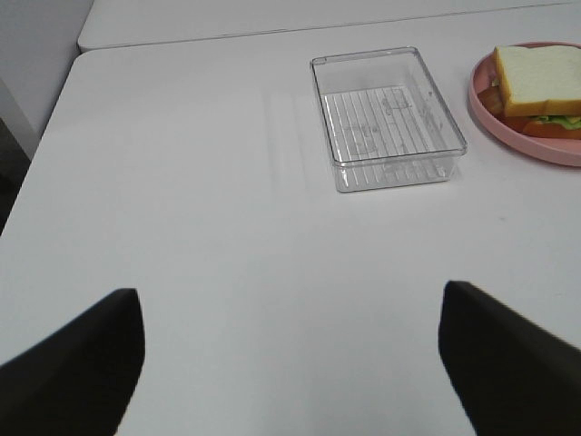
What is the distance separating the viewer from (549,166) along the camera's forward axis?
0.483 metres

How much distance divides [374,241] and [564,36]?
0.461 metres

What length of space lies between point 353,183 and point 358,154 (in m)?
0.057

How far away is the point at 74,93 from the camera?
0.615 metres

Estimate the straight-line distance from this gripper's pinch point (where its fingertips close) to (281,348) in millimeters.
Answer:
262

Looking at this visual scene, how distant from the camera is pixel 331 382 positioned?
1.137 ft

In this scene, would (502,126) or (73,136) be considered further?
(73,136)

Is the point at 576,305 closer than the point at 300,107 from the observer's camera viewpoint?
Yes

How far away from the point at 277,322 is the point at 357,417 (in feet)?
0.316

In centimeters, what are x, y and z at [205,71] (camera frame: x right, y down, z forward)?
(-11.7, -17.9, 63.4)

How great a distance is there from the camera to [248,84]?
608 millimetres

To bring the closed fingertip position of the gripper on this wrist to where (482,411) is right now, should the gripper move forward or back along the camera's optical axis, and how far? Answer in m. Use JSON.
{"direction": "back", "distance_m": 0.021}

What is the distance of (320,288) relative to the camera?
40.1cm

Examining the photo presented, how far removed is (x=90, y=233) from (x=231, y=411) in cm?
23.1

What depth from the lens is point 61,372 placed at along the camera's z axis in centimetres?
8.0

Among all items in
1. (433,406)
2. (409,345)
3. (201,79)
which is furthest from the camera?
(201,79)

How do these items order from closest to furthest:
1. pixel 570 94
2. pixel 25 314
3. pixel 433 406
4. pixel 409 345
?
pixel 433 406 → pixel 409 345 → pixel 25 314 → pixel 570 94

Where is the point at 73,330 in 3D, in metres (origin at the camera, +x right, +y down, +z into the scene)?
(-0.045, 0.027, 0.094)

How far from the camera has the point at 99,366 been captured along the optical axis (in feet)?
0.313

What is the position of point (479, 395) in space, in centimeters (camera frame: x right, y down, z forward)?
(4.3, 4.4, 10.1)

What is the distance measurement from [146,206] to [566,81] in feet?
1.549

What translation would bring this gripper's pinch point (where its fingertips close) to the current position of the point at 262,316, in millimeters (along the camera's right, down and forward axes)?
(-22, 70, 265)

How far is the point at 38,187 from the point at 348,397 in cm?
39.6

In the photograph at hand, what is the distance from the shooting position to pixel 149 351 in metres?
0.371

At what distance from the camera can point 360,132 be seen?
0.534 m

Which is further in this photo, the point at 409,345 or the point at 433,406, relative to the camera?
the point at 409,345

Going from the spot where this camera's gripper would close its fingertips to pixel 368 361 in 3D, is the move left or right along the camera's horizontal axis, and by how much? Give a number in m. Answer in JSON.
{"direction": "right", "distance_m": 0.063}
